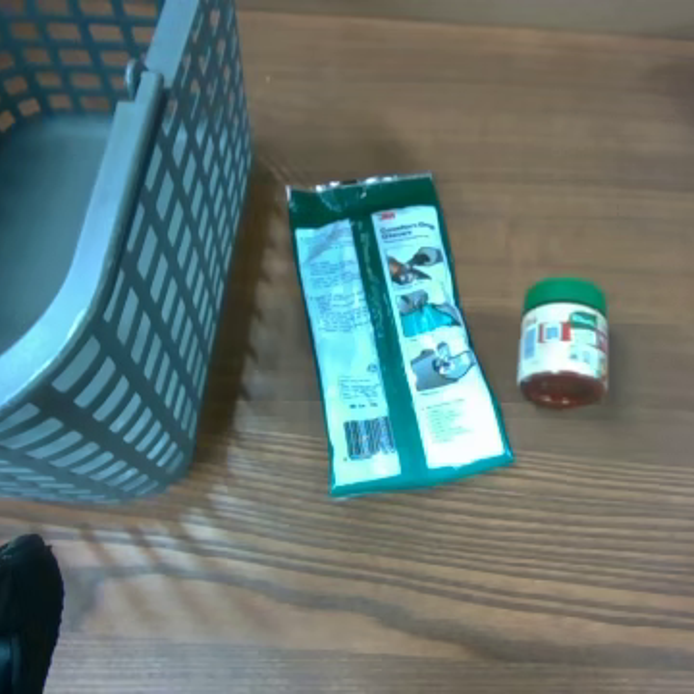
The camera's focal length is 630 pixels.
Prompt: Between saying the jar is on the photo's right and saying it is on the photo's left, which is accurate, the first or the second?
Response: the first

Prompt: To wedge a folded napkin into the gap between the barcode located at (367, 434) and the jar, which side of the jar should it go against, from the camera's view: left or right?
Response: left

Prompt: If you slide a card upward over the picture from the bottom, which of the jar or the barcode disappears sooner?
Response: the barcode

